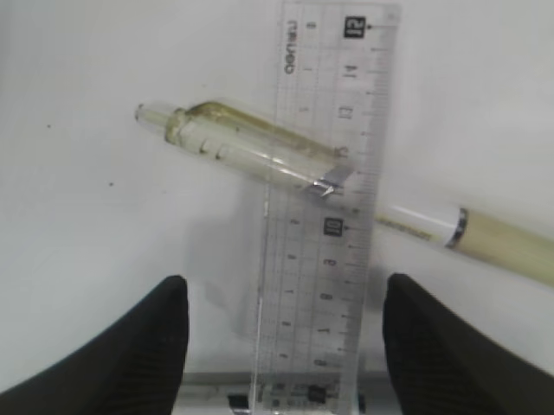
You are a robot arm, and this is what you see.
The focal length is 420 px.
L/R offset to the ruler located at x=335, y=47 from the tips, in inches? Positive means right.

0.5

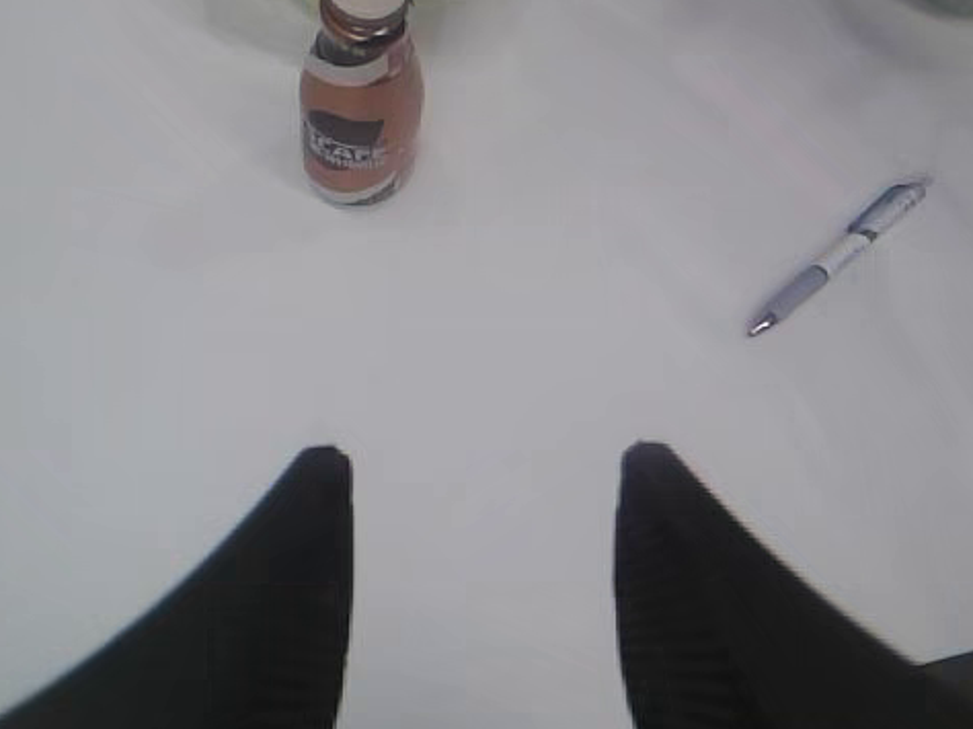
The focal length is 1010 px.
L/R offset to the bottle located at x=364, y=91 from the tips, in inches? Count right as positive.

-1.9

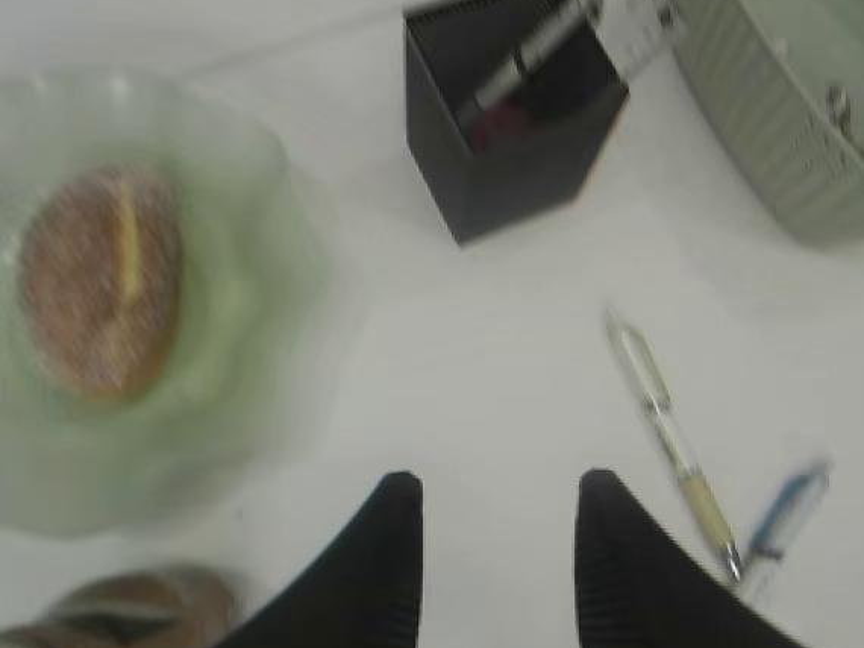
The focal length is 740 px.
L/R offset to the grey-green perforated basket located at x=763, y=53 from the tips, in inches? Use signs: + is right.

4.7

